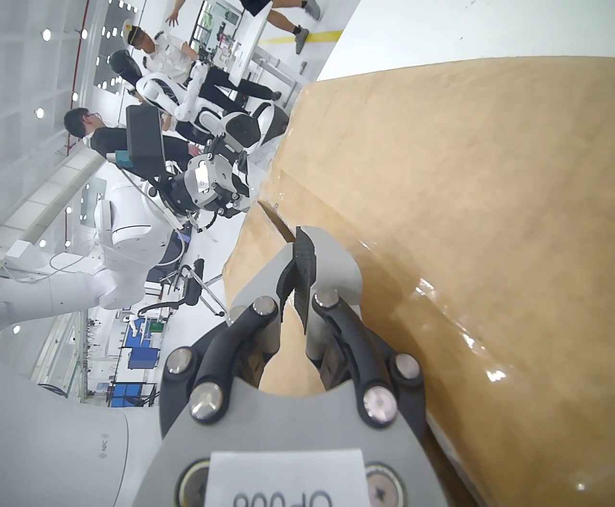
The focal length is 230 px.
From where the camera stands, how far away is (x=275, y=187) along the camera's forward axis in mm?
220

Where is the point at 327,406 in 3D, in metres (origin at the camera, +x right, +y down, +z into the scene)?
(0.007, 0.040, 0.056)

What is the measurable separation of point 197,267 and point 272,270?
2.069 metres

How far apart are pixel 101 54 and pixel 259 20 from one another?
5.959 meters

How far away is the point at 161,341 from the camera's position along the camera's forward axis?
4.348m

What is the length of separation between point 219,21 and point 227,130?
653.6 cm

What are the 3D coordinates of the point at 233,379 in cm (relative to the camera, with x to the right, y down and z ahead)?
(-1.8, 3.7, 6.3)

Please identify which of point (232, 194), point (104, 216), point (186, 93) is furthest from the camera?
point (186, 93)

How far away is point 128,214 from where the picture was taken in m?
0.335

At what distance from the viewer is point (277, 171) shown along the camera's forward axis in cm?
22.2

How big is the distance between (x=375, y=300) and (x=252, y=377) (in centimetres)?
6.6

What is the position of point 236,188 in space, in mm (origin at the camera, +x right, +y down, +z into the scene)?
(-90, -80, 327)

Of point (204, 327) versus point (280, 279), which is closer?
point (280, 279)

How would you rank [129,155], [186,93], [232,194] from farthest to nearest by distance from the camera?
1. [186,93]
2. [232,194]
3. [129,155]

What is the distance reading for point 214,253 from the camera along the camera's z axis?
10.677 feet

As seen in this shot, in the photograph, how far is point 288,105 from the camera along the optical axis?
2345 mm

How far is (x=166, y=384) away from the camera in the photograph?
62mm

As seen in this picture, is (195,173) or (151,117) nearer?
(151,117)

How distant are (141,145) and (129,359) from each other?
17.239ft

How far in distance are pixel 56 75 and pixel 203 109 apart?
5.702 metres

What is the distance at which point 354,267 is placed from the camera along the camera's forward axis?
97 mm

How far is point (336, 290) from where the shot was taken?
0.303 feet

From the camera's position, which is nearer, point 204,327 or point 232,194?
point 232,194
